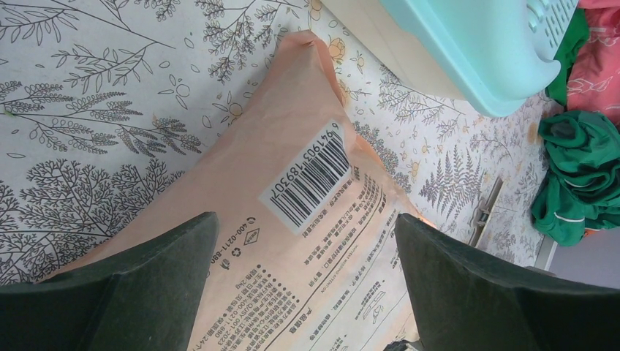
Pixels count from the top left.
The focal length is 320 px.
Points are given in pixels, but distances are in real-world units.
distance from the spot at column 300, row 126 to the spot at column 240, row 133: 36 millimeters
distance from the spot at column 414, row 294 to the spot at column 558, row 63: 244 millimeters
distance from the spot at column 136, row 261 to the spot at column 36, row 316: 34 millimeters
the spot at column 240, row 133 depth: 184 millimeters
deeper object, the spot at column 136, row 261 vs the spot at column 300, row 126: the spot at column 300, row 126
distance from camera to the spot at column 36, row 316: 52 millimeters
nearest pick (the spot at column 24, row 130, the spot at column 414, row 294): the spot at column 414, row 294
